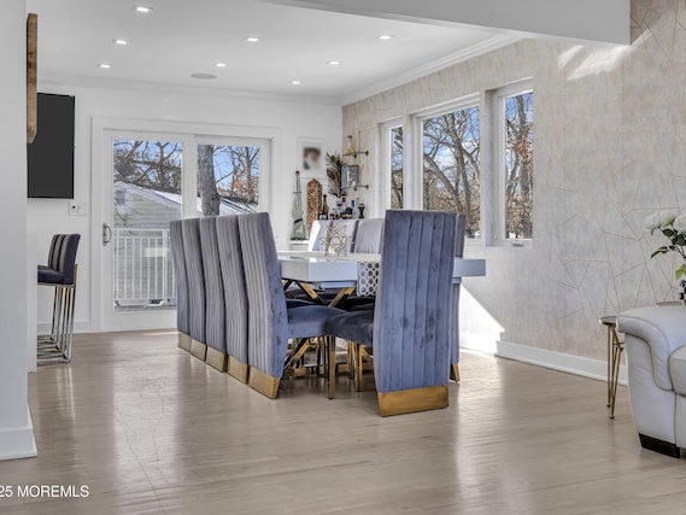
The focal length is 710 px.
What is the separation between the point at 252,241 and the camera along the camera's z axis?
13.1 ft

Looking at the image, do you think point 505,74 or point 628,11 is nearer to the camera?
point 628,11

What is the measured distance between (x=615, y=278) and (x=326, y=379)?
6.42 ft

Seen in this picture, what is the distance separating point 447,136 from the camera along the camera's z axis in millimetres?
6411

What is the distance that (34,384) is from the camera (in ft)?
14.2

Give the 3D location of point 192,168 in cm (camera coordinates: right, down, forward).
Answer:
(-157, -93, 742)

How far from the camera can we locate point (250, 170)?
776cm

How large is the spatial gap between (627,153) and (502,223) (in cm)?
149

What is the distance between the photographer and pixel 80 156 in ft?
22.6

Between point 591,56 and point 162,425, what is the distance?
3.52 metres

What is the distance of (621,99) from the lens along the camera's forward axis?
14.6 feet

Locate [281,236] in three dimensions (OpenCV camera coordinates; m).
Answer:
(-0.67, -0.22, 7.78)

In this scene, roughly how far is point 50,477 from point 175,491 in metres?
0.52

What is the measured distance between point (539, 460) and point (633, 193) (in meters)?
2.18

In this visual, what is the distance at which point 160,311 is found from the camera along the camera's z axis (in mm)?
7266

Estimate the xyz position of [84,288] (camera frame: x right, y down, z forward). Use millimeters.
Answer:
(-2504, 304, 6913)

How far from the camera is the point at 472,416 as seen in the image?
3.57m

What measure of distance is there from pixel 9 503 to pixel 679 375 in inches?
99.6

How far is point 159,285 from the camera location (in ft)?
23.9

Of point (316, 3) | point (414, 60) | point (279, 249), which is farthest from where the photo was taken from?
point (279, 249)

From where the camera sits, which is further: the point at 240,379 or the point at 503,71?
the point at 503,71

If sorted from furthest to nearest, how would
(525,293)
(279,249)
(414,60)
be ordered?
(279,249), (414,60), (525,293)
